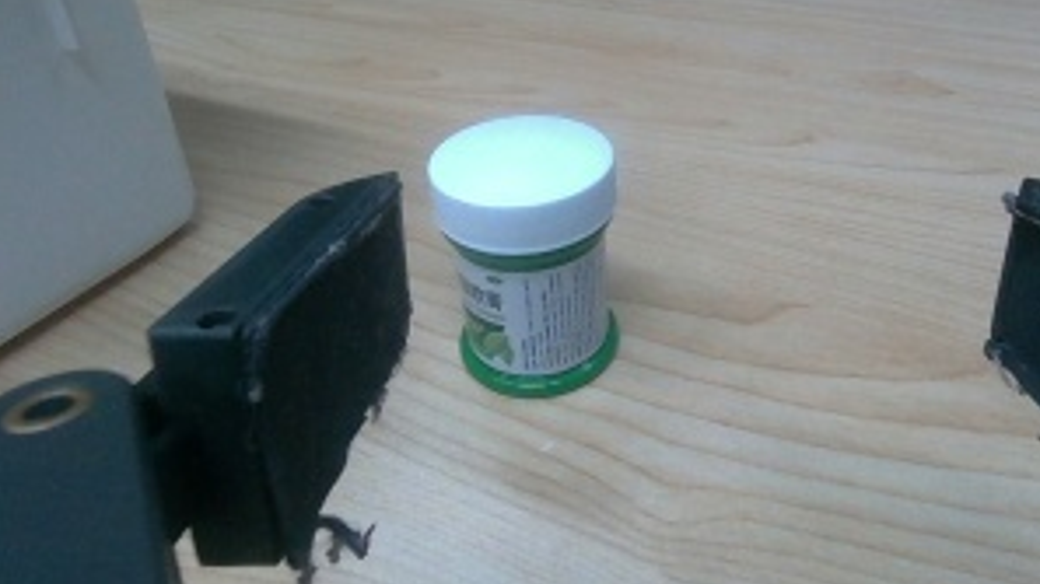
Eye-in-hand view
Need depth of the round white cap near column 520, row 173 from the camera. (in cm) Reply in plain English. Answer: The round white cap near column 520, row 173 is at a depth of 16.1 cm.
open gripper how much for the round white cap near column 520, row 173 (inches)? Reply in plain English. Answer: The round white cap near column 520, row 173 measures 1.5 in across.
